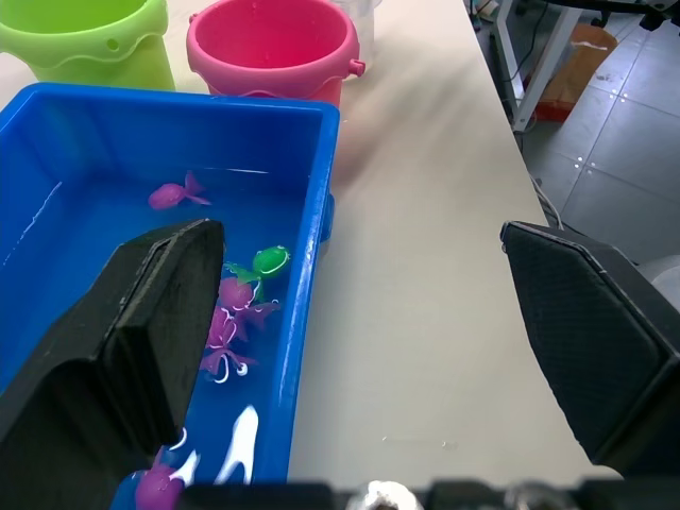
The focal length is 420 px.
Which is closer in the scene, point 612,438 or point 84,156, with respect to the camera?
point 612,438

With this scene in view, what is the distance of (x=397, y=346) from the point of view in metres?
0.240

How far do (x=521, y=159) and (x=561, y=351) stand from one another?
0.304 metres

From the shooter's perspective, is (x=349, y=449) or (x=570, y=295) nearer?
(x=570, y=295)

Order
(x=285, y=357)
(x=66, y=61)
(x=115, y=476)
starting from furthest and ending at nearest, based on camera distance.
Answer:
(x=66, y=61), (x=285, y=357), (x=115, y=476)

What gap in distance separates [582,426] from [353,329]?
17.6 cm

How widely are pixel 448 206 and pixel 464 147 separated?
0.073 m

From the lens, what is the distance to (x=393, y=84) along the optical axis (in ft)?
1.317

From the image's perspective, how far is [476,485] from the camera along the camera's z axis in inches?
1.85

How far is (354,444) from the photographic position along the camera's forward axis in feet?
0.682

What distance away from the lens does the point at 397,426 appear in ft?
0.704

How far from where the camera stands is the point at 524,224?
0.093 metres

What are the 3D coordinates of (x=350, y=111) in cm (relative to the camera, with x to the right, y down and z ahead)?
(1.1, -12.6, 37.6)

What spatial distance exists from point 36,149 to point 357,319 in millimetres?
221

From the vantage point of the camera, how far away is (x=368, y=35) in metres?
0.393

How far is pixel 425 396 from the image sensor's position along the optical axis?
224 millimetres

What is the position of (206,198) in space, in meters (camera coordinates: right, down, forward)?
(-0.091, -0.037, 0.289)

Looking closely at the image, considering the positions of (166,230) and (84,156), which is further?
(84,156)

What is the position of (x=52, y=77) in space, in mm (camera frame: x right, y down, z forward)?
(-189, -116, 274)

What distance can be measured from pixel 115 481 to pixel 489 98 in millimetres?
415

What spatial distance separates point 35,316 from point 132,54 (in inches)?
7.20

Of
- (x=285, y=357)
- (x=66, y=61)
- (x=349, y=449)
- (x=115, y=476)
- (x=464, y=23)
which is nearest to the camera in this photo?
(x=115, y=476)

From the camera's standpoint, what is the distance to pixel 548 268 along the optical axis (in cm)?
8.1
